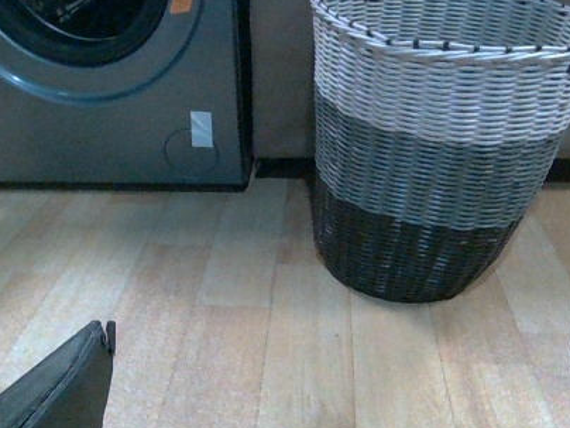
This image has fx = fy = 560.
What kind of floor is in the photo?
It is a light wood-look plank floor.
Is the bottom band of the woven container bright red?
No, it's black.
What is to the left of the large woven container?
A dark grey front-loading machine, which looks like a washer or dryer, is to its left.
Point (x=249, y=254) and point (x=344, y=86): which of them is farther from the lens?
Point (x=249, y=254) sits farther back.
